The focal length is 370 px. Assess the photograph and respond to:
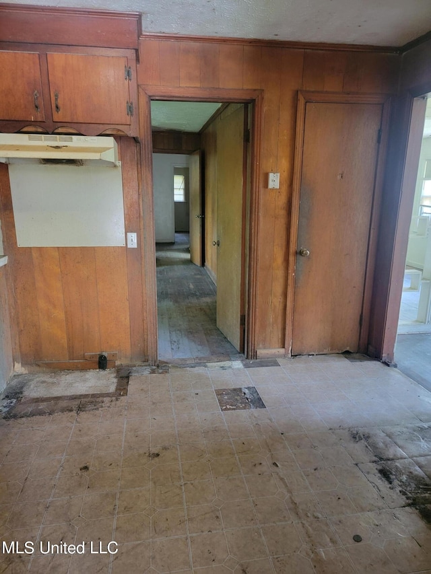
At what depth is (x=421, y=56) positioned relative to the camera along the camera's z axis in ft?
8.47

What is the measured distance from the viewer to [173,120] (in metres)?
5.70

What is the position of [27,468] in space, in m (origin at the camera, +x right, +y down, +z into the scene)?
(-0.96, 0.93, 1.88)

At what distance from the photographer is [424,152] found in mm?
6750

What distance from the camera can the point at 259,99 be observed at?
2725mm

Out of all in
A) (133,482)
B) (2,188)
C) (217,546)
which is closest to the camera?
(217,546)

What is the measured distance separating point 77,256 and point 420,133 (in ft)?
8.94

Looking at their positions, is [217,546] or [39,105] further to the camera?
[39,105]

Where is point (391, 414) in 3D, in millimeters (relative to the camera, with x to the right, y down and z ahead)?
(1134, 820, 2377)

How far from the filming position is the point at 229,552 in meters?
1.47

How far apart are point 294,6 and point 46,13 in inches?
57.0

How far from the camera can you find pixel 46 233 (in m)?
2.71

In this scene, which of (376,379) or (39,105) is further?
(376,379)

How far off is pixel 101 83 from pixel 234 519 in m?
2.51

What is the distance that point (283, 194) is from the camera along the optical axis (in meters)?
2.91

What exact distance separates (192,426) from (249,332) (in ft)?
3.58

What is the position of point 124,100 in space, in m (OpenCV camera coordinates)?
(-0.58, -1.19, 2.35)

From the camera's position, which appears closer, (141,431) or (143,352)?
(141,431)

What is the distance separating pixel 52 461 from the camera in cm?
193

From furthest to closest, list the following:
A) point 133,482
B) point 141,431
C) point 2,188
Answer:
point 2,188
point 141,431
point 133,482

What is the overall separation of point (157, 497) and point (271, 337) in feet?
5.62

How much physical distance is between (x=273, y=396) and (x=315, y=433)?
448mm

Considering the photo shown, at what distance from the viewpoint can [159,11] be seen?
2.18 metres
